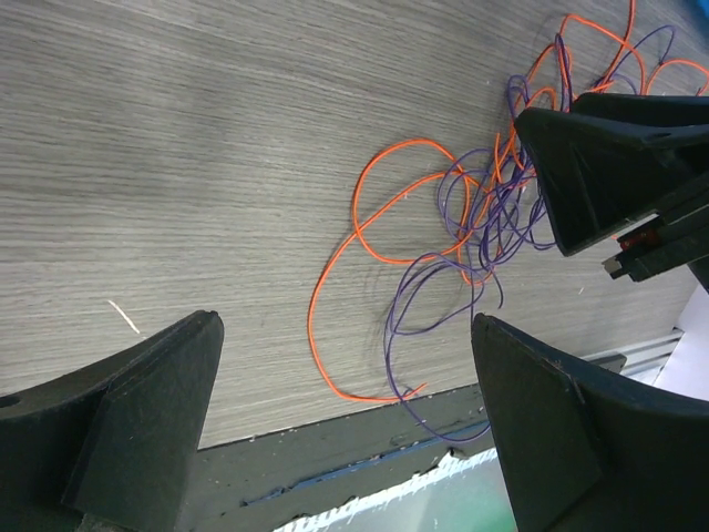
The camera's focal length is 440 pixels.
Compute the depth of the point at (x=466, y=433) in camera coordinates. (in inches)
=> Around 17.8 inches
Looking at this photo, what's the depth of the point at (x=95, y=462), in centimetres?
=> Around 7.5 centimetres
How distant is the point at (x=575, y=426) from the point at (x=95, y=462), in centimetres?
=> Around 8.7 centimetres
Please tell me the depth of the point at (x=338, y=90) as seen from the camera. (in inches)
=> Around 8.5 inches
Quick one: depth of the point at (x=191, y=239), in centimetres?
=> Around 20.9 centimetres
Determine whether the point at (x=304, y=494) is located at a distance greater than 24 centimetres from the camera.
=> Yes
